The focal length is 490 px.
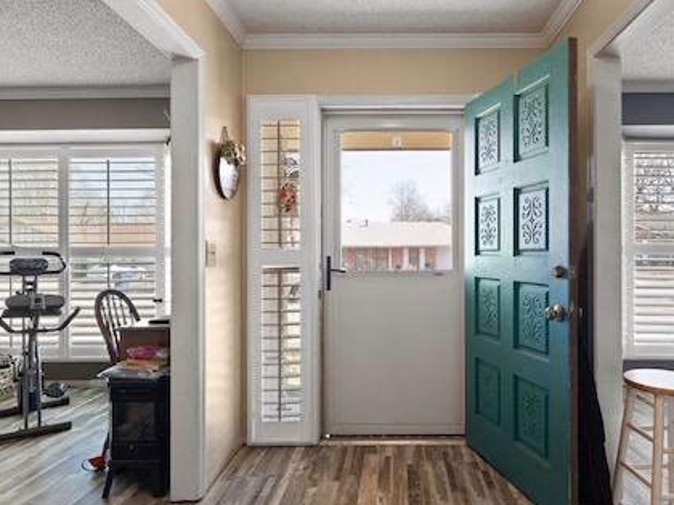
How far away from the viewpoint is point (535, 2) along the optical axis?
2.59 meters

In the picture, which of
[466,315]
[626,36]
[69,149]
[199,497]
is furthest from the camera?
[69,149]

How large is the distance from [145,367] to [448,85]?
238 centimetres

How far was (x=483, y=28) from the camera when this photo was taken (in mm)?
2904

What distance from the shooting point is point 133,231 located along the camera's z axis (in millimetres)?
4628

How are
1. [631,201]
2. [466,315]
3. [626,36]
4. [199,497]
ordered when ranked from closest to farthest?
[626,36] < [199,497] < [466,315] < [631,201]

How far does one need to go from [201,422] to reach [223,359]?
42cm

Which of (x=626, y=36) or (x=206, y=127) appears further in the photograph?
(x=206, y=127)

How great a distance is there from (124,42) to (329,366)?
253 centimetres

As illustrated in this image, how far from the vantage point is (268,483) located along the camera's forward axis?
8.60 ft

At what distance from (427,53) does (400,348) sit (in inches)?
75.6

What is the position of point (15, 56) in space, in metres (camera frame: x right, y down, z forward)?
(-2.20, -1.36, 3.67)

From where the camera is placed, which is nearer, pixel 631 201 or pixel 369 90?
pixel 369 90

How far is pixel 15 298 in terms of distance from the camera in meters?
3.61

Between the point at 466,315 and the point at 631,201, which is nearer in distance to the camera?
the point at 466,315

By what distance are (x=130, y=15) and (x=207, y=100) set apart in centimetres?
60

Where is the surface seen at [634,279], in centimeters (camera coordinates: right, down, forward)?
(265, 24, 404)

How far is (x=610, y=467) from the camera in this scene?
2155mm

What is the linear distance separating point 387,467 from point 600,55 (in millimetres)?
2418

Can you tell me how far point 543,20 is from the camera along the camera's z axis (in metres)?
2.78

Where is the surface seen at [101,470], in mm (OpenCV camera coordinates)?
(-1285, 1213, 2892)

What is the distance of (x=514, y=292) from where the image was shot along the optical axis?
2.40 metres

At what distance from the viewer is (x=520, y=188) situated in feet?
7.71
